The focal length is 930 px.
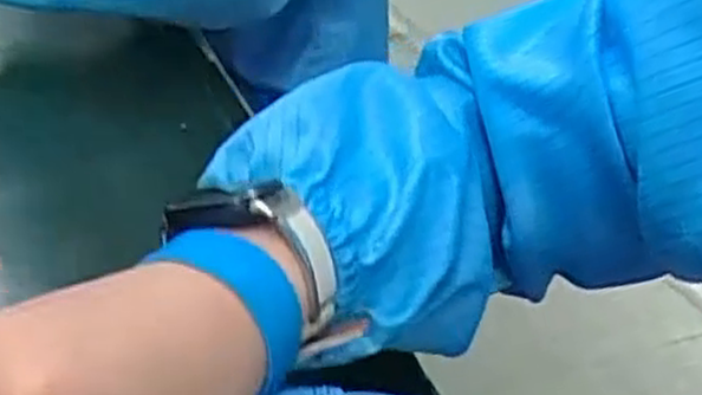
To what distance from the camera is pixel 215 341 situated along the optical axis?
10.08 inches

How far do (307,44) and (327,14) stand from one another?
0.030 meters

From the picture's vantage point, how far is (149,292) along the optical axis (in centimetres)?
25.5

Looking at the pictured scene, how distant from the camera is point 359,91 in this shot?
0.324m

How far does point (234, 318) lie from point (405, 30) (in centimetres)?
56.3

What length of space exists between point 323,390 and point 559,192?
113mm

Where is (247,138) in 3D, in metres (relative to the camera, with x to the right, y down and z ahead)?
(-0.036, -0.020, 0.321)

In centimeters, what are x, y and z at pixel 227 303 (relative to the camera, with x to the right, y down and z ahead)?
(-3.5, 3.0, 26.0)

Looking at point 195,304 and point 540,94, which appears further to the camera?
point 540,94

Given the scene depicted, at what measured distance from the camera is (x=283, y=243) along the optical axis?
28.0 cm

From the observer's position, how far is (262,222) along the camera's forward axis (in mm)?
280

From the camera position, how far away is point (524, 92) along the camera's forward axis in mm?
333

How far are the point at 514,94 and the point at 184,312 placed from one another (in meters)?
0.149

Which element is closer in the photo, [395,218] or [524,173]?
[395,218]

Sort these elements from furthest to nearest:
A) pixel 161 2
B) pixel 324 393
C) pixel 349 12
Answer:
1. pixel 349 12
2. pixel 161 2
3. pixel 324 393

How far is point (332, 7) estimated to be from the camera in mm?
702

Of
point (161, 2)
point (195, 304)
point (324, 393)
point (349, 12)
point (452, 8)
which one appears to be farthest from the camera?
point (452, 8)

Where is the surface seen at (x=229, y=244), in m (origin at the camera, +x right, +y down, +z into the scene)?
(-0.037, 0.014, 0.283)

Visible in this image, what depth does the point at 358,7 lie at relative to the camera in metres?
0.727

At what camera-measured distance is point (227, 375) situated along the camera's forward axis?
0.255 m

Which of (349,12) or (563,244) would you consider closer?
(563,244)

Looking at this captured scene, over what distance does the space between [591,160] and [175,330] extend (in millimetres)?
157

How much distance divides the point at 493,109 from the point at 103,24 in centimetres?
35.6
